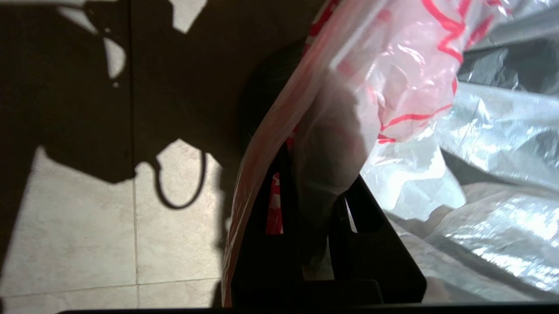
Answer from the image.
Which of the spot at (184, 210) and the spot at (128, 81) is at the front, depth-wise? spot at (128, 81)
